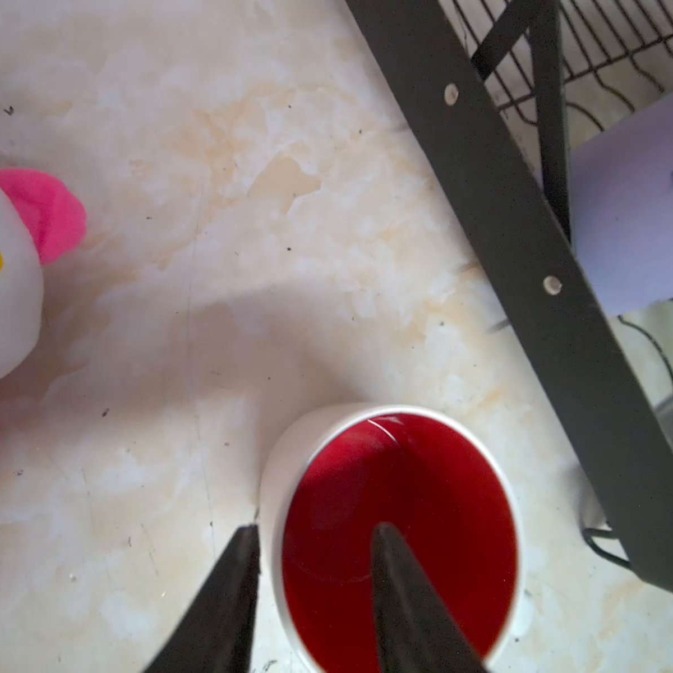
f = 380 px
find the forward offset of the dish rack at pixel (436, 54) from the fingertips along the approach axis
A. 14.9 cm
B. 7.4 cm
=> A
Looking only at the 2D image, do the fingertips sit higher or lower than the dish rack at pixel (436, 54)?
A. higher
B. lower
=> B
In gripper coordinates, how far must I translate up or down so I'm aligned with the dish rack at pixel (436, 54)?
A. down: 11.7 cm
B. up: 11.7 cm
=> B
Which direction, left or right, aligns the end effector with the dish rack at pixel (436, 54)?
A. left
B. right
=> B
